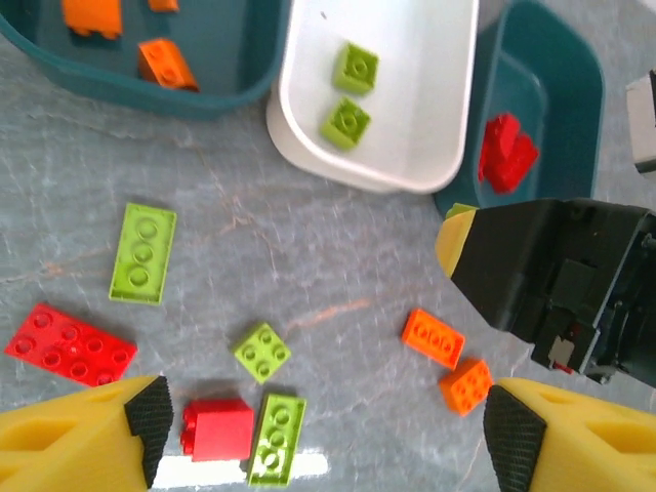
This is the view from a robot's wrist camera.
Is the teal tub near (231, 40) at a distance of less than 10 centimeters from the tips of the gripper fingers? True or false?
False

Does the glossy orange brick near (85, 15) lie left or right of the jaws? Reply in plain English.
The side of the gripper that the glossy orange brick near (85, 15) is on is the left.

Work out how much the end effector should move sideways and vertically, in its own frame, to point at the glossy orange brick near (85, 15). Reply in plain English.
The in-plane displacement from the gripper axis to the glossy orange brick near (85, 15) amounts to 0.156 meters to the left and 0.094 meters up.

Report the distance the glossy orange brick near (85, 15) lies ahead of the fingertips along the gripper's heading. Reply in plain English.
The remaining forward travel before the fingers are even with the glossy orange brick near (85, 15) is 0.222 meters.

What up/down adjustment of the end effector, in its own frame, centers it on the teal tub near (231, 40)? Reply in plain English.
The up/down move of the end effector in its own frame that lines it up with the teal tub near (231, 40) is 0.081 meters up.

